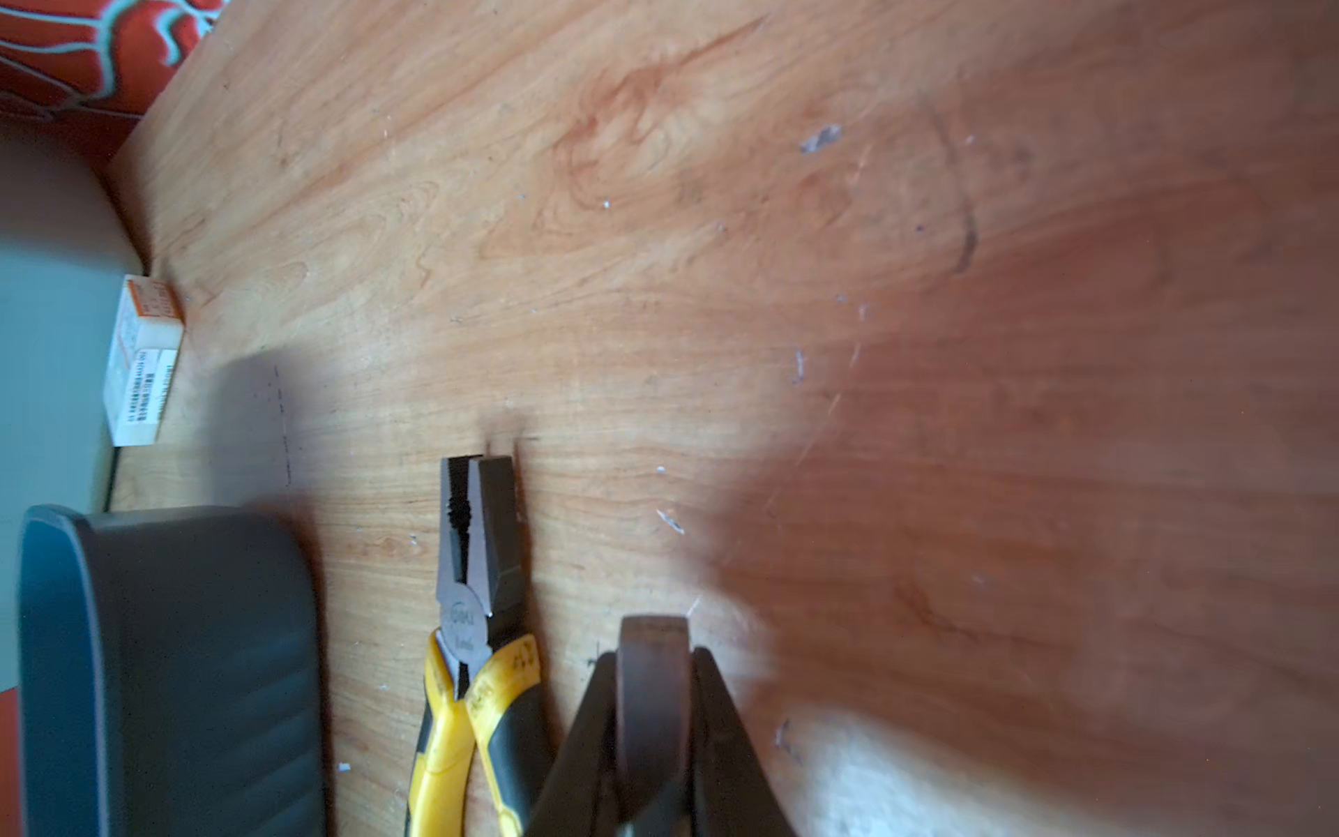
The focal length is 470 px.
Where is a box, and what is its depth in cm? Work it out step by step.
Location: (146, 338)
Edge pixels: (125, 446), (158, 281)
Apparent span = sqrt((158 - 125)^2 + (446 - 281)^2) = 168 px
Actual span: about 11.1 cm
Distance from the camera = focal length * actual span / apparent span = 470 * 11.1 / 168 = 31.1 cm
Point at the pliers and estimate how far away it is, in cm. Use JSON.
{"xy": [481, 667], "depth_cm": 13.1}
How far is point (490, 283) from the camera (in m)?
0.150
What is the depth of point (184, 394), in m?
0.297
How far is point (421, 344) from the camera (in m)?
0.169
